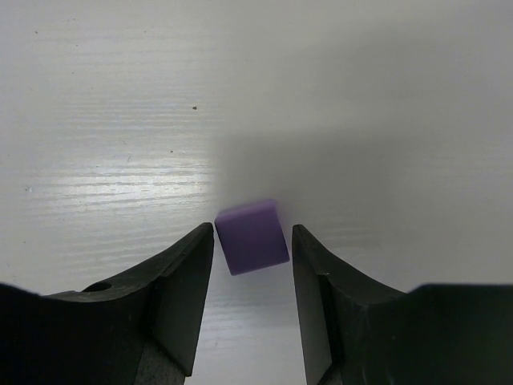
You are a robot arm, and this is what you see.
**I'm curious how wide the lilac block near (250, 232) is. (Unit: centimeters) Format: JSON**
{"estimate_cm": 2.7}

